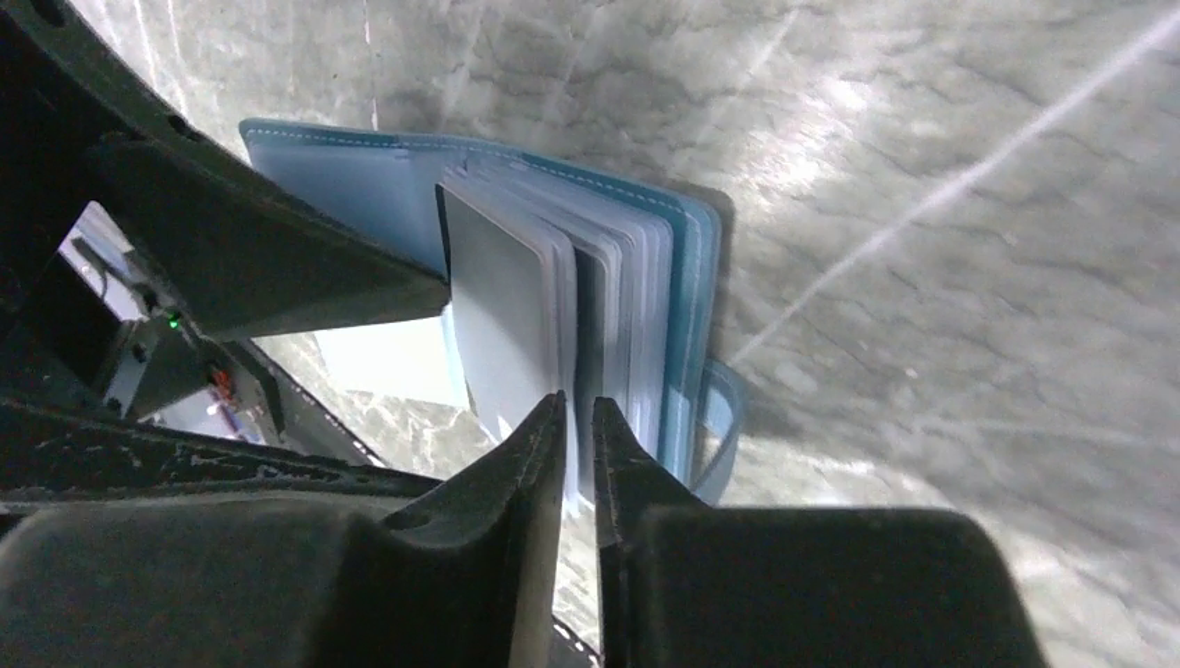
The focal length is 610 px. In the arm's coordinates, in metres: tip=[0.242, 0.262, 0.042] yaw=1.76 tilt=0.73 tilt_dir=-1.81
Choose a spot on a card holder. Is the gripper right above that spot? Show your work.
Card holder: pixel (284, 145)
Where the gripper would land: (577, 407)
Gap right in the image ≈ -0.110 m
Gap up in the image ≈ 0.046 m
Image right, in the arm's axes = (cos(yaw), sin(yaw)) = (cos(1.76), sin(1.76)) = (-0.188, 0.982)
Image up, in the arm's axes = (-sin(yaw), cos(yaw)) = (-0.982, -0.188)
Move = gap right * image right + gap up * image up = -0.110 * (-0.188, 0.982) + 0.046 * (-0.982, -0.188) = (-0.024, -0.117) m
Target = tip + move = (0.242, 0.262) + (-0.024, -0.117) = (0.218, 0.145) m
Length of the move = sqrt((-0.024)^2 + (-0.117)^2) = 0.119 m
Lined up (within 0.02 m)? 0.119 >= 0.02, so no
